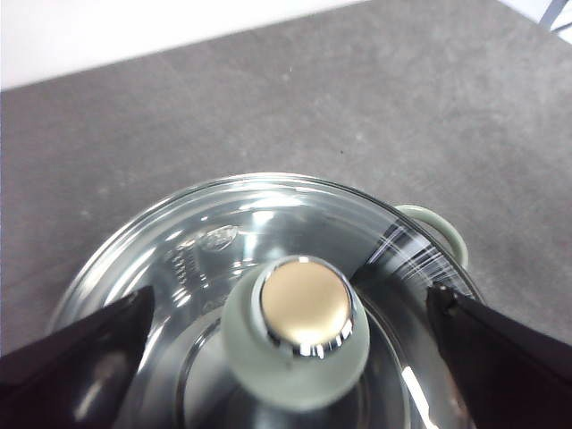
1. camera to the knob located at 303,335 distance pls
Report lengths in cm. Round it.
17
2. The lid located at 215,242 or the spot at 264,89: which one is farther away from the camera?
spot at 264,89
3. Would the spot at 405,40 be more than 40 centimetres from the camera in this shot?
yes
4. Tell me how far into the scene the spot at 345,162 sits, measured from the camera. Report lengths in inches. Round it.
20
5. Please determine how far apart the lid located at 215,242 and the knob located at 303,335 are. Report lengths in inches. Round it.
5
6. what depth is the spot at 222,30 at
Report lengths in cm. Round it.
64
